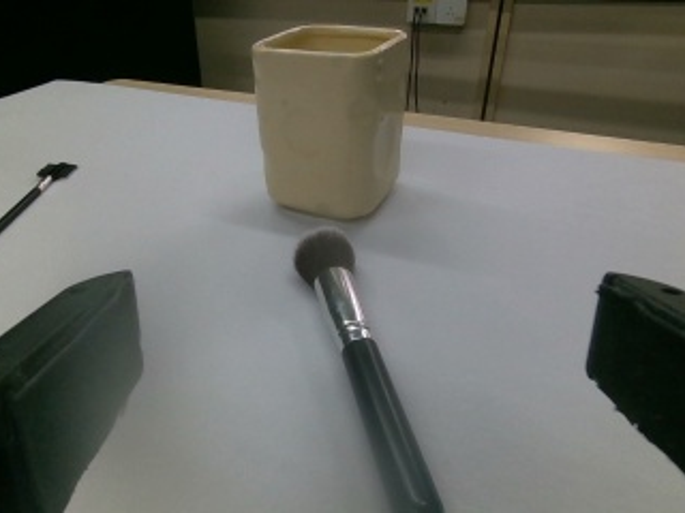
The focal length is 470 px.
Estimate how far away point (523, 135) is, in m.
0.48
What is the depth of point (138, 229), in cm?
31.8
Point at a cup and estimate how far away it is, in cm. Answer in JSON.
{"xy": [332, 69], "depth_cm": 25.4}
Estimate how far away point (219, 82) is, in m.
1.79
